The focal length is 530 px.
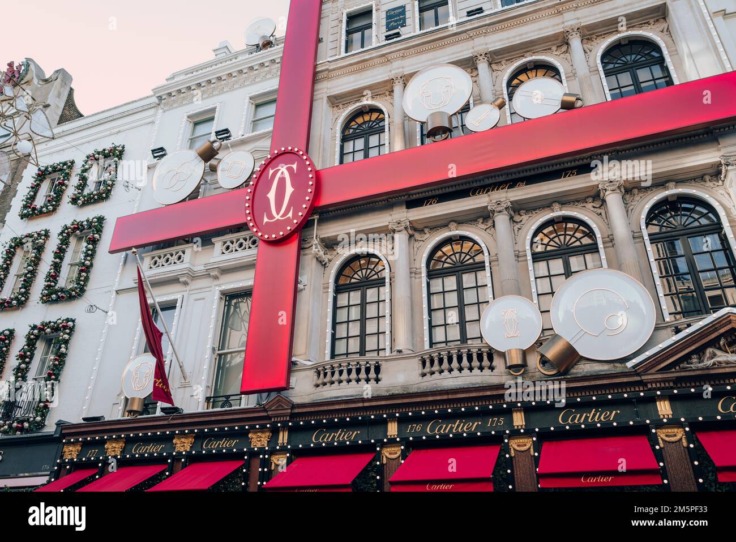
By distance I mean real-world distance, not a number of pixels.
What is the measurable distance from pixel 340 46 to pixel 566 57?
28.2ft

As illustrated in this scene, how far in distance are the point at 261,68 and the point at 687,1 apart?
1508 centimetres

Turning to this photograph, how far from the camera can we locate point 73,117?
95.2ft

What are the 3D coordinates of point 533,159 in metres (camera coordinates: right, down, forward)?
(4.44, -2.98, 14.13)

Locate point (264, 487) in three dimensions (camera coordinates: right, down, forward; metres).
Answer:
(-2.45, 5.13, 12.49)

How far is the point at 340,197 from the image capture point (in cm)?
1611

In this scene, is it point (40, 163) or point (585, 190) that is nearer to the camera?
point (585, 190)

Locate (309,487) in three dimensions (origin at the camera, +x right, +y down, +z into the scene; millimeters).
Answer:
(-1302, 4866, 11820)

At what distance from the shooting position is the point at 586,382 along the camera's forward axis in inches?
432

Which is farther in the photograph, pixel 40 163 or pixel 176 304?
pixel 40 163

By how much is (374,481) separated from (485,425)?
9.55 feet

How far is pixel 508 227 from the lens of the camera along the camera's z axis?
14211mm

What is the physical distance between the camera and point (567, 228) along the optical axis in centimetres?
1424

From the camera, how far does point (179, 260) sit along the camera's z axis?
1823 centimetres

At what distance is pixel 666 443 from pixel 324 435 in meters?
7.47

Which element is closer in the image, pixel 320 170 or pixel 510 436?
pixel 510 436

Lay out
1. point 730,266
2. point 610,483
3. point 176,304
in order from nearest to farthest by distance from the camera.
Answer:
point 610,483, point 730,266, point 176,304

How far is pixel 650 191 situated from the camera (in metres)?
13.6

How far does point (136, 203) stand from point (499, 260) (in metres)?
14.5

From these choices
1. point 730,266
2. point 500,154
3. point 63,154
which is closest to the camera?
point 730,266

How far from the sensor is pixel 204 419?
14383 millimetres

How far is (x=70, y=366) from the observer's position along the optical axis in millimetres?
18094

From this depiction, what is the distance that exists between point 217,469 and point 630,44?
17.1 meters
